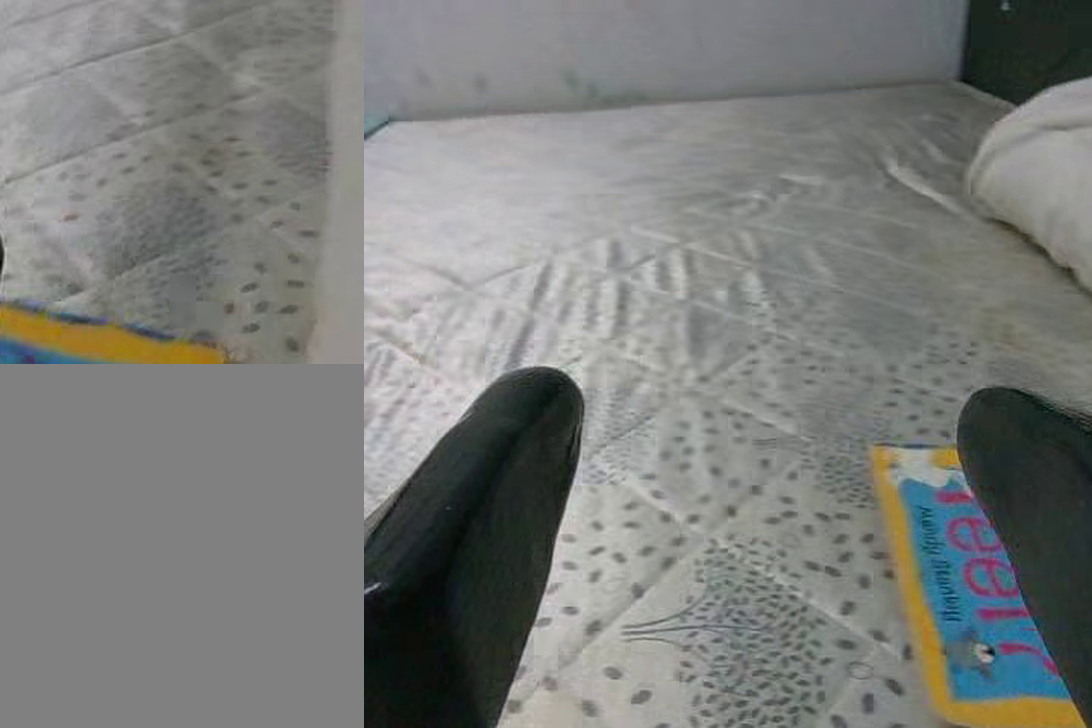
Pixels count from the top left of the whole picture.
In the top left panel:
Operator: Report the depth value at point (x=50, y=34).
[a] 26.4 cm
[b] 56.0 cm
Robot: b
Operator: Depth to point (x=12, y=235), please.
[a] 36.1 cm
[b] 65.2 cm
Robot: a
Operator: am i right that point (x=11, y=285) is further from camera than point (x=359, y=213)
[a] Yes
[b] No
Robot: a
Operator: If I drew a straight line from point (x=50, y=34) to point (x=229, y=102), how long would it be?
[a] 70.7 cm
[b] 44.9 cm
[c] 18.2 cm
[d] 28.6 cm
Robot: c
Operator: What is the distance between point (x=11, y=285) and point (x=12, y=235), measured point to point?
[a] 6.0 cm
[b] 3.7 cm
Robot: b
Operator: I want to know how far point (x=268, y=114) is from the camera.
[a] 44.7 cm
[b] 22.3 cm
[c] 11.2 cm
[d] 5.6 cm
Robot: a
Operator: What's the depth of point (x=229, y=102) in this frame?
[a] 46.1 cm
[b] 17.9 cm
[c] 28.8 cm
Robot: a
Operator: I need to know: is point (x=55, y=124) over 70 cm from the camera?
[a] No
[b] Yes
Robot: a
